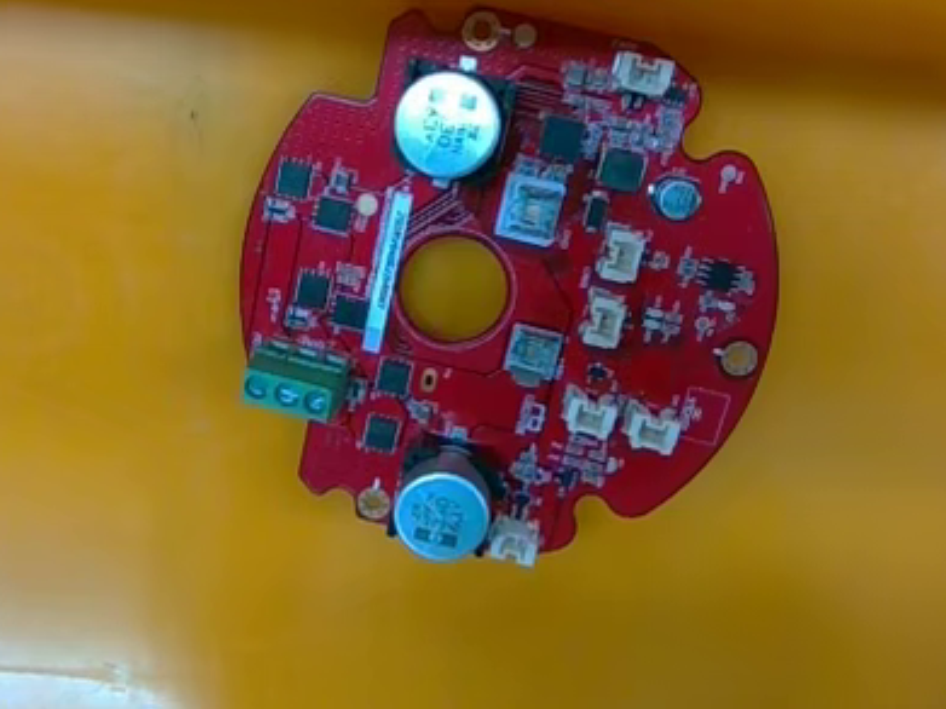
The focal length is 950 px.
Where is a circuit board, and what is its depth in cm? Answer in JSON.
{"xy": [506, 318], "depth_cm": 16.2}
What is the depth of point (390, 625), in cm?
19.1
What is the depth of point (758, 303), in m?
0.158
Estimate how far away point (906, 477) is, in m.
0.186
